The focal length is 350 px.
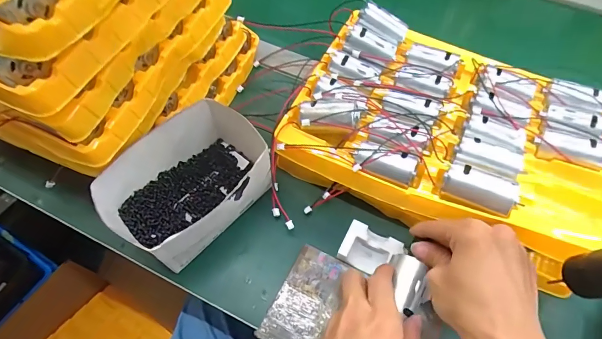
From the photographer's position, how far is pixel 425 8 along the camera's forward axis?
764 mm

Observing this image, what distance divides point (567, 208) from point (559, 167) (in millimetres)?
53

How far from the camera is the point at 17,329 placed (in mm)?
764

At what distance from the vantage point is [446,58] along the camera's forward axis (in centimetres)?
41.2

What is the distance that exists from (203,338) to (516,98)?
0.47 meters

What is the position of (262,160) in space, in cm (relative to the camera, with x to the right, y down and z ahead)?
(-3.7, -0.8, 33.8)

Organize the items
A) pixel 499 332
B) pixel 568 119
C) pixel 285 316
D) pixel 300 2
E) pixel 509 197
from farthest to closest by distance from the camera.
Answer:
pixel 300 2, pixel 568 119, pixel 285 316, pixel 509 197, pixel 499 332

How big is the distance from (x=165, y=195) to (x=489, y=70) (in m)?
0.39

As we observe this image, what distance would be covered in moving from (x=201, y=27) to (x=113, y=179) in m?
0.18

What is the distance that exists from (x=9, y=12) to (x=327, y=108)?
0.841 ft

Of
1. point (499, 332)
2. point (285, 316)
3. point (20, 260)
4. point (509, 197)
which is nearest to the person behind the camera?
point (499, 332)

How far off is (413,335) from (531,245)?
130 mm

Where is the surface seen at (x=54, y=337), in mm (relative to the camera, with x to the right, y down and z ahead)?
(-589, 402, 843)

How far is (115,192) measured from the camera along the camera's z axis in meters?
0.35

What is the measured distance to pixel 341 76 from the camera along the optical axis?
40.7cm

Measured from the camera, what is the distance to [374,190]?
352 mm

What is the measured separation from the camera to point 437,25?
2.484ft

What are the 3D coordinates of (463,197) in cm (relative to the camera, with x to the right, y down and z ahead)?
(14.5, 2.5, 31.5)

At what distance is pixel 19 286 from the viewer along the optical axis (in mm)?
720

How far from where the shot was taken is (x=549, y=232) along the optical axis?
29.4cm

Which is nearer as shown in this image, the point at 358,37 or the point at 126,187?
the point at 126,187

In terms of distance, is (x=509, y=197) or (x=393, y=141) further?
(x=393, y=141)

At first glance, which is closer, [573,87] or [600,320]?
[600,320]
